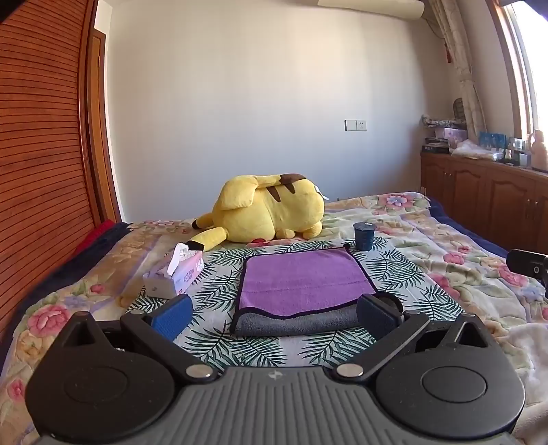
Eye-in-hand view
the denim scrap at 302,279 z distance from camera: not in this picture
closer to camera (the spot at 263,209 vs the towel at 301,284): the towel at 301,284
